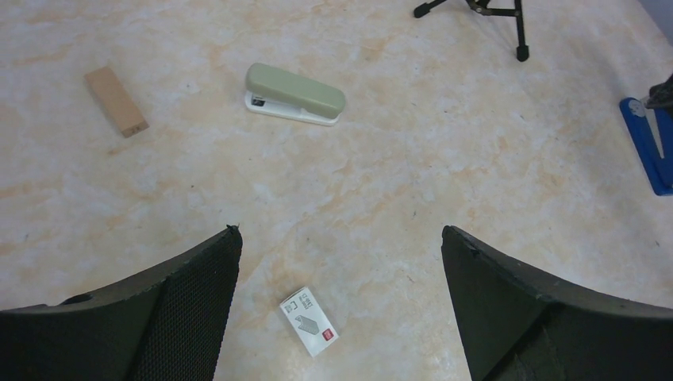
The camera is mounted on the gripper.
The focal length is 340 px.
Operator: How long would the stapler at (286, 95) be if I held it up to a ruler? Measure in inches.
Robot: 4.0 inches
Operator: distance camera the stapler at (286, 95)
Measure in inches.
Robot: 13.8 inches
